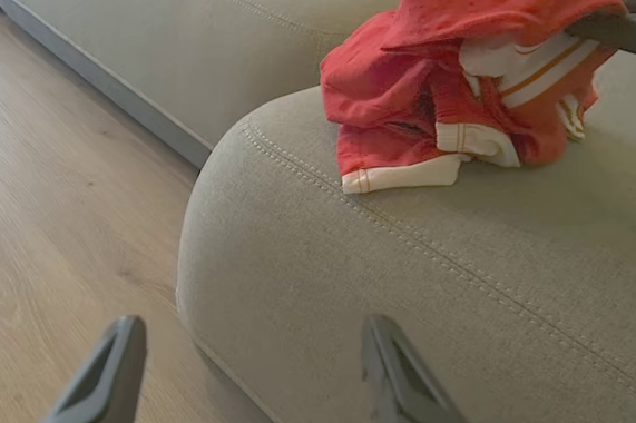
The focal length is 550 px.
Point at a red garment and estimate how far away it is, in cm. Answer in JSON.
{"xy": [472, 40], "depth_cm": 32.3}
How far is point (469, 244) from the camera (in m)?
0.351
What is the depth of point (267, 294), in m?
0.442
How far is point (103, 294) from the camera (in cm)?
74.7
